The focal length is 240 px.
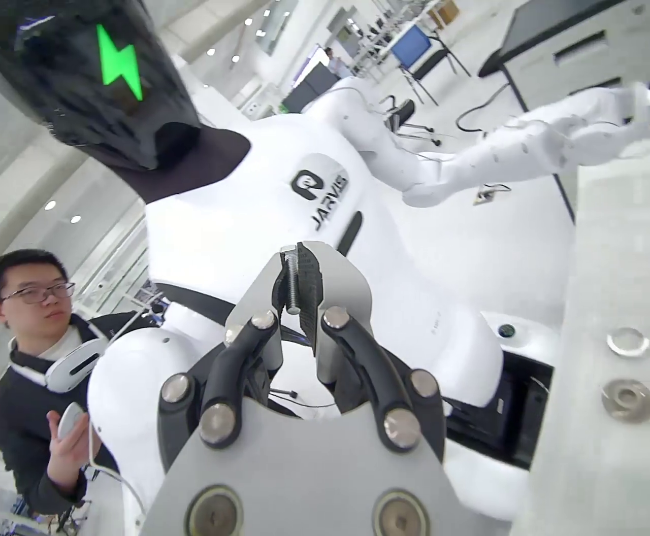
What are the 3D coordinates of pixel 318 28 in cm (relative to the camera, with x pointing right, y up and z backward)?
(15.1, 472.6, -466.8)

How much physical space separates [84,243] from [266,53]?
214.30 inches

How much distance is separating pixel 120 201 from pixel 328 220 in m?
5.84

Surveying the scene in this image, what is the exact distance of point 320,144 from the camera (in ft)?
0.89

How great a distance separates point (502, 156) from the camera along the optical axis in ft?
1.30

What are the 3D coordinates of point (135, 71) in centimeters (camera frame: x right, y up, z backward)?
(-16.8, 18.3, -22.2)

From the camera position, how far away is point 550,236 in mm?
1004

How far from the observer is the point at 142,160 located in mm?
281

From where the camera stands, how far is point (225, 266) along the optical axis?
0.25 m

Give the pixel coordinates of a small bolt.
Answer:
[291, 285]

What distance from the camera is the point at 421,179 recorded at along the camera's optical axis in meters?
0.53

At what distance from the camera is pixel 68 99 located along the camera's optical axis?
0.655 feet

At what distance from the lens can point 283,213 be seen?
24.0 centimetres

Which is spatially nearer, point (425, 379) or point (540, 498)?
point (425, 379)

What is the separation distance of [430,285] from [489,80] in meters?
2.77

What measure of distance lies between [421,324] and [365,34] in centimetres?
567.5

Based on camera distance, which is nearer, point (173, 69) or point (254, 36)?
point (173, 69)

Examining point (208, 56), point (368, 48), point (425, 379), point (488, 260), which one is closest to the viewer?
point (425, 379)
